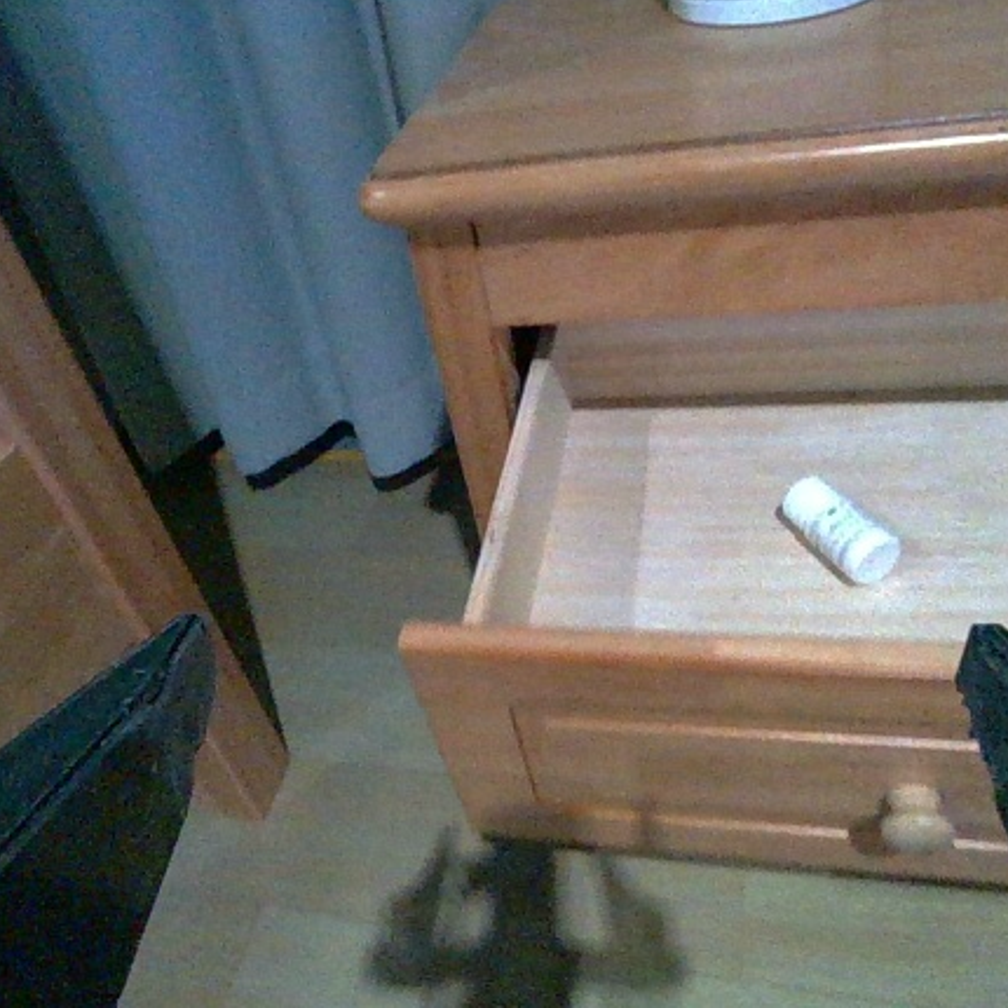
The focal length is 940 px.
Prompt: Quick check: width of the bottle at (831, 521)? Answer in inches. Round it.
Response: 1 inch.

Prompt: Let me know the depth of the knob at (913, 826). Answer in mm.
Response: 326 millimetres.

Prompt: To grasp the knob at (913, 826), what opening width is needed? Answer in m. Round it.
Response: 0.02 metres.

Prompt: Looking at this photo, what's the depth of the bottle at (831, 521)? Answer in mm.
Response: 452 millimetres.

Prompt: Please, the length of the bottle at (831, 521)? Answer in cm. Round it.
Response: 6 centimetres.

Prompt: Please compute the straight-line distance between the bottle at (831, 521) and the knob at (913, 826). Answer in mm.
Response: 161 millimetres.

